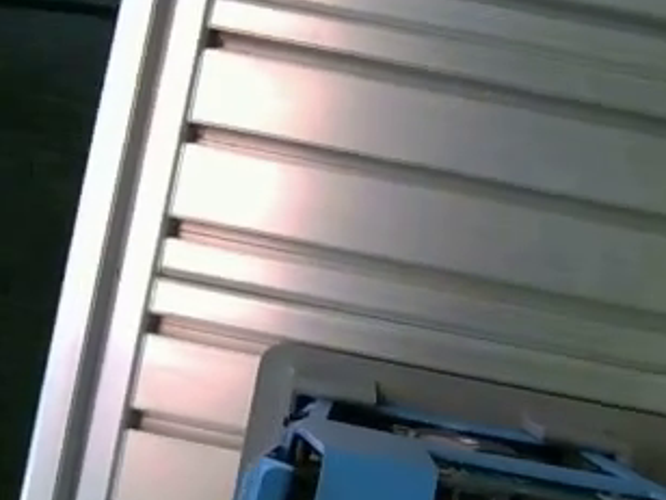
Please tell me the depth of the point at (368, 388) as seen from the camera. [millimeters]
It's 333 mm away.

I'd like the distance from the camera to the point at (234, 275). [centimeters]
35.1 cm.

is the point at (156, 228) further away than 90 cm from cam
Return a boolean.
False

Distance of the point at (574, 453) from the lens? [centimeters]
It's 30.5 cm away.

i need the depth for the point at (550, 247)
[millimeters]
347 mm.

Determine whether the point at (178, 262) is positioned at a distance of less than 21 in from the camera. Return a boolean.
True

